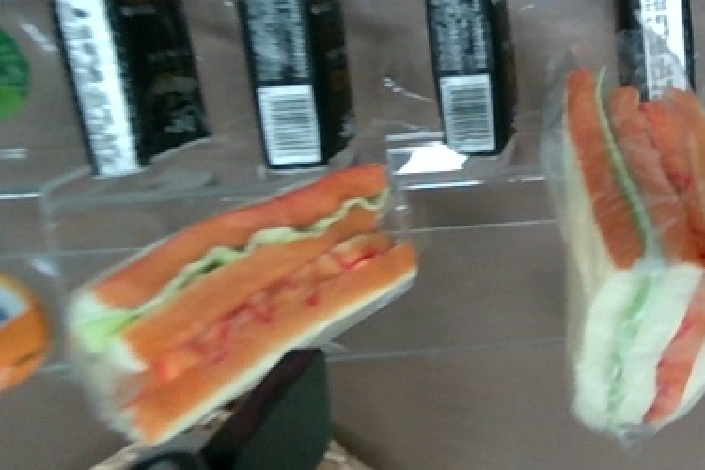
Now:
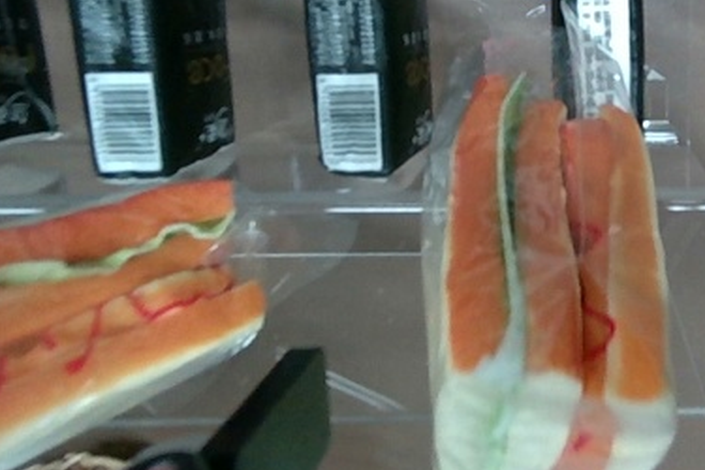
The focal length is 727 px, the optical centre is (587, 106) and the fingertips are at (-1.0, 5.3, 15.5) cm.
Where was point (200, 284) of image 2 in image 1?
[374, 243]
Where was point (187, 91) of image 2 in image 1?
[331, 97]
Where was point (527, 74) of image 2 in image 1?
[606, 68]
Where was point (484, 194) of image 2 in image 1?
[603, 157]
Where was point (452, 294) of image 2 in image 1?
[600, 224]
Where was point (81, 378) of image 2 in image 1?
[317, 309]
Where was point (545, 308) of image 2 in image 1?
[667, 228]
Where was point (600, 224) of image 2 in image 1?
[688, 174]
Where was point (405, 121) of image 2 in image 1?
[506, 110]
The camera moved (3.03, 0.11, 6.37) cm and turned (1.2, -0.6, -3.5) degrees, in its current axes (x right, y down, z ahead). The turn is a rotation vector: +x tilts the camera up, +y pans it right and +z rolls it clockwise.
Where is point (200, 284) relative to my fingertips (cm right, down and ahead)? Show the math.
Same point in image 1: (374, 243)
Lens distortion: small
With the camera's turn undone = (374, 243) rotated by (-1.2, 0.6, 3.5) degrees = (373, 245)
Parallax in x = 373 - 200 = 173 px
Pixels from centre = 373 - 587 = -214 px
Depth = (focal length · move right - pixels from centre · move ahead) / parallax = (727 · 3.03 - (-214) · 6.37) / 173 = (2202.81 - (-1363.18)) / 173 = 3565.99 / 173 = 20.6 cm
Right of the camera = (x - centre x) · depth / focal length = (200 - 587) · 20.6 / 727 = -11.0 cm
Down from the camera = (y - centre y) · depth / focal length = (284 - 106) · 20.6 / 727 = 5.0 cm
From the fingertips = (right, down, depth) - fingertips = (-11.0, 5.0, 20.6) - (-1.0, 5.3, 15.5) = (-10.0, -0.3, 5.1) cm
Would closing now pinch that exact spot? no
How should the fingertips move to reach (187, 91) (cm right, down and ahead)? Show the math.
Same point in image 1: (331, 97)
Lens distortion: small
With the camera's turn undone = (331, 97) rotated by (-1.2, 0.6, 3.5) degrees = (340, 97)
Parallax in x = 340 - 187 = 153 px
Pixels from centre = 340 - 587 = -247 px
Depth = (focal length · move right - pixels from centre · move ahead) / parallax = (727 · 3.03 - (-247) · 6.37) / 153 = (2202.81 - (-1573.39)) / 153 = 3776.2 / 153 = 24.7 cm
Right of the camera ≈ -13.8 cm
Down from the camera ≈ -0.5 cm
From the fingertips = (right, down, depth) - fingertips = (-13.8, -0.5, 24.7) - (-1.0, 5.3, 15.5) = (-12.8, -5.8, 9.2) cm
Would closing now pinch that exact spot? no
